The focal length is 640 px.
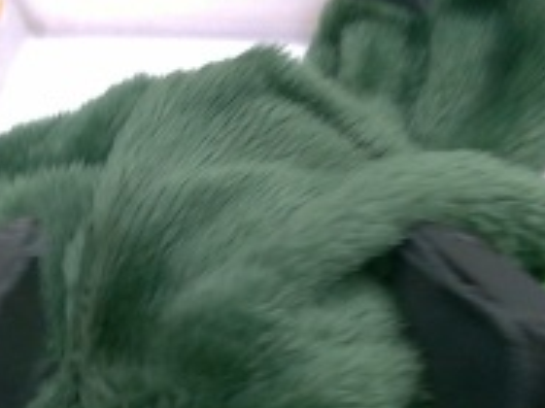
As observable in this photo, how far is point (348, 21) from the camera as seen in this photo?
0.544 feet

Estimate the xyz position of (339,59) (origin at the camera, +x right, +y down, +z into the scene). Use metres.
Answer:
(0.016, -0.035, 0.163)

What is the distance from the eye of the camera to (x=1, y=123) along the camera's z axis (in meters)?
0.183

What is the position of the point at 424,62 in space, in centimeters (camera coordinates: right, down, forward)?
(3.3, -3.2, 15.1)

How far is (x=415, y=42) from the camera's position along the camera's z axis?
0.156 metres

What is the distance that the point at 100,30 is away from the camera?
198 mm

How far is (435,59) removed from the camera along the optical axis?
5.79 inches

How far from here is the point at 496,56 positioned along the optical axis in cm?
14.1

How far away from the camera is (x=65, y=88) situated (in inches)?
7.45

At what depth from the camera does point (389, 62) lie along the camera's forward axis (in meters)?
0.154

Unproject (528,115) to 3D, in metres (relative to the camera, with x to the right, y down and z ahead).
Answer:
(0.048, -0.017, 0.131)

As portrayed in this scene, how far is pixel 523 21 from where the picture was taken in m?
0.139
